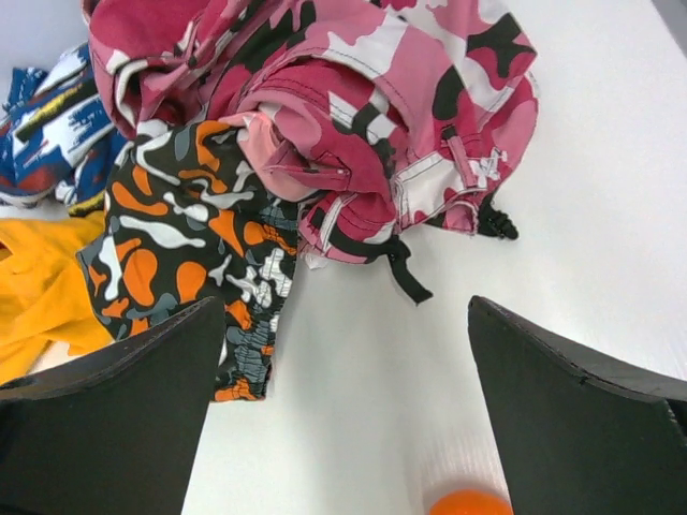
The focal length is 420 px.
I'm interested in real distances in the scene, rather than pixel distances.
Based on this photo, what's the distance between pixel (273, 246) and pixel (158, 357)? A rough figure will do. Say it as you would aloud. twenty-four centimetres
Based on this photo, what's the distance between pixel (261, 81) and pixel (147, 42)? A rough figure will do. Say it as you would aloud. fifteen centimetres
Based on this photo, what's the distance between pixel (259, 442) and pixel (511, 121)? A rough figure will do. Say it as you would aloud. thirty-six centimetres
What depth would a depth sensor at the camera report for pixel (273, 246)? A rough figure will do. Say it as you would aloud. thirty-four centimetres
